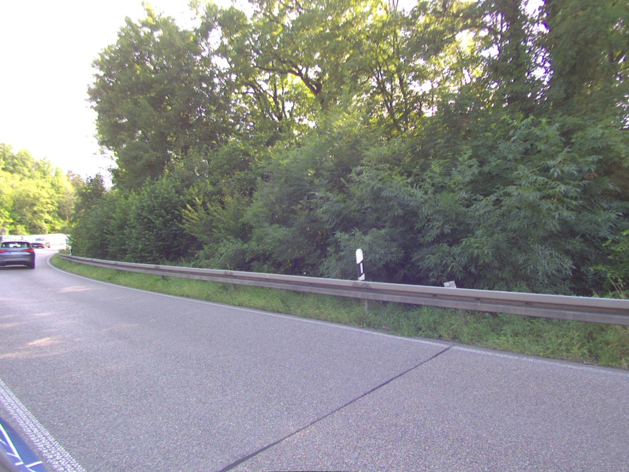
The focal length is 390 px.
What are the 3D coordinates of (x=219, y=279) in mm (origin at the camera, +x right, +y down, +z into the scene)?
(-2419, 1083, 9977)

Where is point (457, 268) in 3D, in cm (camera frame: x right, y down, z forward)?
(242, 54, 667)

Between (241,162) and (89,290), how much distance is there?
14.6 meters

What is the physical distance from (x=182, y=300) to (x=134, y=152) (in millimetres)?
18454

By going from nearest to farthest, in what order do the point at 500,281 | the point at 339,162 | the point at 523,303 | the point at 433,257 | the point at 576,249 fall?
the point at 523,303
the point at 500,281
the point at 433,257
the point at 576,249
the point at 339,162

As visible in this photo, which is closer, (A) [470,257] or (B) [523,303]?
(B) [523,303]

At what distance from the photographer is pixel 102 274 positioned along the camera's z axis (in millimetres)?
16275

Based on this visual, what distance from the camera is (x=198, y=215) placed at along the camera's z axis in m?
16.4

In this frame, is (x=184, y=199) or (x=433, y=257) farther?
(x=184, y=199)

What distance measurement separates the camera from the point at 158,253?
17120 millimetres

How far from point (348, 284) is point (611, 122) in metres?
6.03

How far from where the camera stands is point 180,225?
15562mm

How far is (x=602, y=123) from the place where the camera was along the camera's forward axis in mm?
7522

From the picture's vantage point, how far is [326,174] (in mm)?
10578

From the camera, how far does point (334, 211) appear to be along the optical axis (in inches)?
369

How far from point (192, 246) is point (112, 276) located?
3.28 m

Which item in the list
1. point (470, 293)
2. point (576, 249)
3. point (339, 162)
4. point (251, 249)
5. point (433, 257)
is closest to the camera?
point (470, 293)

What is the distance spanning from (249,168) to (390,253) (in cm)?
1633

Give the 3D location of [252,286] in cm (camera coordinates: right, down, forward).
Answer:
(-144, 113, 912)

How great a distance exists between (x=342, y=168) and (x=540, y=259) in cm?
558

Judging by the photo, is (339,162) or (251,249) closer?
(339,162)

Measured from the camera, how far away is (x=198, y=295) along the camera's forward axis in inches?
401

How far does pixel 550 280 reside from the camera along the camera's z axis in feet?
19.9
